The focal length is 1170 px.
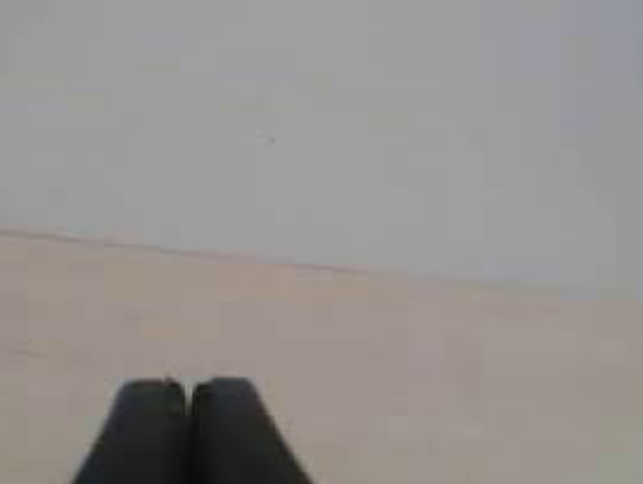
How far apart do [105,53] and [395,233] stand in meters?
0.215

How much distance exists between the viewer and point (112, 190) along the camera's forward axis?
721mm

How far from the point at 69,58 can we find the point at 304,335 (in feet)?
0.699

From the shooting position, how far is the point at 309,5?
67.4 cm

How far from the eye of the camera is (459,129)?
0.718 m

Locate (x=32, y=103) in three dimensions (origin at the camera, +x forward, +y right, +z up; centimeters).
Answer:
(69.0, -17.5, 8.3)

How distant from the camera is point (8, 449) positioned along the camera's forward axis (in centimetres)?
51.7

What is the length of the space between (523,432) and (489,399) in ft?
0.097

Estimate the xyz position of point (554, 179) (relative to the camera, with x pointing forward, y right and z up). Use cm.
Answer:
(73.8, 14.1, 3.9)

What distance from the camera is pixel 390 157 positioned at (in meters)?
0.724

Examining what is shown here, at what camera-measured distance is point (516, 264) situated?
0.766 metres

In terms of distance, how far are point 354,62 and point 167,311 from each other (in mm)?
183

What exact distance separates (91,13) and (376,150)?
7.57 inches

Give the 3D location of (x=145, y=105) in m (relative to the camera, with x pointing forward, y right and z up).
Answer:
(0.696, -0.105, 0.082)

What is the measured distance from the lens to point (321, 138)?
0.715 meters

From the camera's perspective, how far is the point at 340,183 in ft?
2.396

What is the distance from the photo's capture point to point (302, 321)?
679 millimetres

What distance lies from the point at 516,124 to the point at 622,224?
0.098 metres
